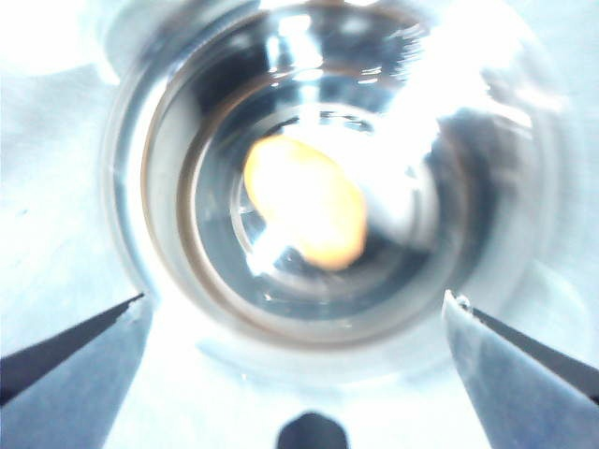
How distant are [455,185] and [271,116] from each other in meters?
0.148

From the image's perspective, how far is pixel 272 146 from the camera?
0.256 m

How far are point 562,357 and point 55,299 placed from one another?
13.88 inches

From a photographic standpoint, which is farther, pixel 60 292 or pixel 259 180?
pixel 60 292

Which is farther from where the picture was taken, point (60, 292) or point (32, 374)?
point (60, 292)

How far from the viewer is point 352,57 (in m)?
0.305

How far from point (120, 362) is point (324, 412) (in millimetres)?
266

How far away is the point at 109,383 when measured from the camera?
9.1 cm

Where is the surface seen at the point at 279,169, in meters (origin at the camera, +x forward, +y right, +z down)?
(0.249, -0.016, -0.032)

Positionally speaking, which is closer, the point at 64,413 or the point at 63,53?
the point at 64,413

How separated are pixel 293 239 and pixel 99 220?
182mm

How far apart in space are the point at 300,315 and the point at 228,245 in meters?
0.076

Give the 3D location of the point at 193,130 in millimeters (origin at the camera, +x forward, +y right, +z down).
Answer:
(297, -80, -65)

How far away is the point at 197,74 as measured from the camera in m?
0.284

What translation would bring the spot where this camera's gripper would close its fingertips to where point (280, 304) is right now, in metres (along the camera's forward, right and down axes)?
(0.185, -0.020, 0.036)

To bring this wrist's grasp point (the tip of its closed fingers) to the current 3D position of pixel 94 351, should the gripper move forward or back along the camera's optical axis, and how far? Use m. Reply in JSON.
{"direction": "back", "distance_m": 0.040}

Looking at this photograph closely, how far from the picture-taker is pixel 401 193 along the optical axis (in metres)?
0.311

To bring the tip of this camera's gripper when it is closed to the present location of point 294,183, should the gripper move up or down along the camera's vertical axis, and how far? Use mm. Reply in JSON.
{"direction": "up", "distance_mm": 49}

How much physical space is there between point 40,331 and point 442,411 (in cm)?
32.1

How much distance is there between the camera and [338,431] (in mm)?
327

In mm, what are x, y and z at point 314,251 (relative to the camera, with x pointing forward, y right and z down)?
(247, 4, 17)

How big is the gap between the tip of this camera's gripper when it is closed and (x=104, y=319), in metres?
0.058

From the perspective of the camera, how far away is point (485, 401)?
0.333 feet

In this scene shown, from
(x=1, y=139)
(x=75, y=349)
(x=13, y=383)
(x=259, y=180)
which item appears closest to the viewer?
(x=13, y=383)

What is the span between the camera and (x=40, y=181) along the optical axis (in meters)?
0.342

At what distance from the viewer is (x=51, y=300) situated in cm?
33.5

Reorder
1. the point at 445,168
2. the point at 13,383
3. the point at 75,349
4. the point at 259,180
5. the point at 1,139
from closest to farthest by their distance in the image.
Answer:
the point at 13,383, the point at 75,349, the point at 259,180, the point at 445,168, the point at 1,139
